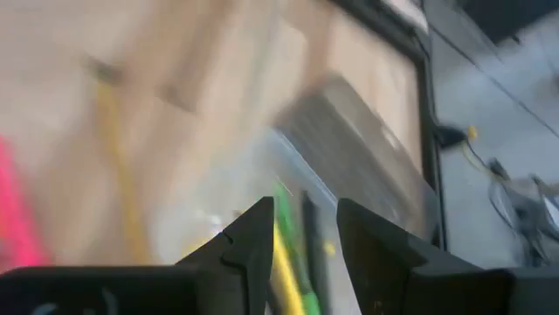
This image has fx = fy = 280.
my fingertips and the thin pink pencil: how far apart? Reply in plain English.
The distance separating the thin pink pencil from the fingertips is 17.2 cm.

